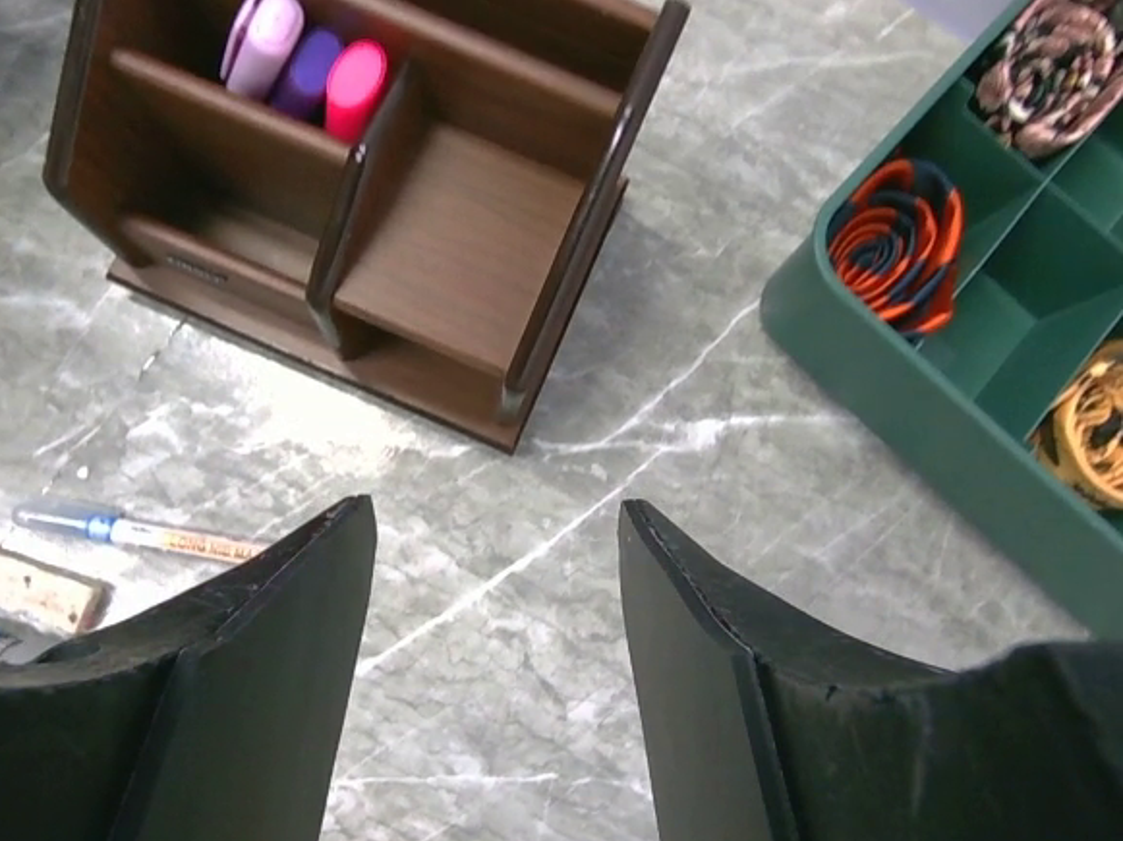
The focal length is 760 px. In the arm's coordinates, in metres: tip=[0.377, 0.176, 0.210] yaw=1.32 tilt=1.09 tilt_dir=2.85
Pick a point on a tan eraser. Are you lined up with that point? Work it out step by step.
Tan eraser: at (16, 588)
Going straight down, the gripper lands at: (479, 555)
Offset right in the image ≈ -0.192 m
Offset up in the image ≈ -0.015 m
Image right, in the arm's axes = (cos(yaw), sin(yaw)) = (cos(1.32), sin(1.32)) = (0.248, 0.969)
Image up, in the arm's axes = (-sin(yaw), cos(yaw)) = (-0.969, 0.248)
Move = offset right × image right + offset up × image up = -0.192 × (0.248, 0.969) + (-0.015) × (-0.969, 0.248) = (-0.033, -0.190) m
Goal = tip + move = (0.377, 0.176) + (-0.033, -0.190) = (0.344, -0.014) m
Length of the move = √((-0.033)² + (-0.190)²) = 0.193 m
Lined up (within 0.02 m)? 0.193 ≥ 0.02, so no
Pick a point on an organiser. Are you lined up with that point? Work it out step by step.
Organiser: at (412, 260)
Going straight down, the gripper lands at: (479, 555)
Offset right in the image ≈ -0.026 m
Offset up in the image ≈ 0.101 m
Image right, in the arm's axes = (cos(yaw), sin(yaw)) = (cos(1.32), sin(1.32)) = (0.248, 0.969)
Image up, in the arm's axes = (-sin(yaw), cos(yaw)) = (-0.969, 0.248)
Move = offset right × image right + offset up × image up = -0.026 × (0.248, 0.969) + 0.101 × (-0.969, 0.248) = (-0.104, 0.000) m
Goal = tip + move = (0.377, 0.176) + (-0.104, 0.000) = (0.273, 0.176) m
Length of the move = √((-0.104)² + 0.000²) = 0.104 m
Lined up (within 0.02 m)? 0.104 ≥ 0.02, so no
